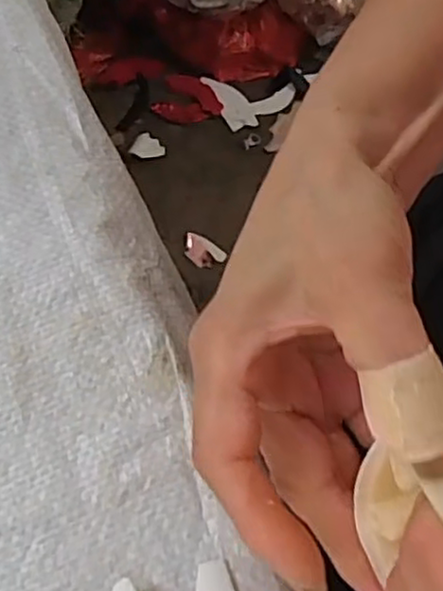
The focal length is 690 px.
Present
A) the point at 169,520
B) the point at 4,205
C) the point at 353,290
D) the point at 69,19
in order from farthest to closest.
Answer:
the point at 69,19
the point at 4,205
the point at 169,520
the point at 353,290

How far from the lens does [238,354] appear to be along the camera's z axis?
197 mm

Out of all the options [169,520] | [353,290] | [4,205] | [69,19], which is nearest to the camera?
[353,290]

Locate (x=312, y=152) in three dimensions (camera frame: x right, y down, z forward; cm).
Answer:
(2.9, -4.6, 21.4)

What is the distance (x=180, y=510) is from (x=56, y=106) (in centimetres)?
17.5

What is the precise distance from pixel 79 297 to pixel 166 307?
0.04m

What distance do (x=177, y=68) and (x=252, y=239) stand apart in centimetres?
99.5

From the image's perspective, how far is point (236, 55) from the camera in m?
1.09

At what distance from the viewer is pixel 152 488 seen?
0.25 metres

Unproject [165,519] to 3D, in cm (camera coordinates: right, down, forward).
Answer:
(-1.9, 7.4, 24.5)

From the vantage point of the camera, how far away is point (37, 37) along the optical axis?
307mm

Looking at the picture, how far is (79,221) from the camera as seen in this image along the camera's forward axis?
276mm

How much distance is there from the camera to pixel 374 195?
19.9cm

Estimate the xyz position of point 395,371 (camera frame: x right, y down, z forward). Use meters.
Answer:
(0.042, 0.018, 0.172)

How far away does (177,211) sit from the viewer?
106.2 centimetres

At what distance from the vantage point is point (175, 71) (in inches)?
44.49

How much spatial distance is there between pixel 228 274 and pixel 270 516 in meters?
0.07

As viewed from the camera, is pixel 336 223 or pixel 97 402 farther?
pixel 97 402

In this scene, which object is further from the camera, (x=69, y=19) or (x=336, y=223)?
(x=69, y=19)

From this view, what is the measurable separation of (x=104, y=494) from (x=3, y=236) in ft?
0.35

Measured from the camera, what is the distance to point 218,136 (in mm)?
1105

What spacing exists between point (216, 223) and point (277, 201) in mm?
857
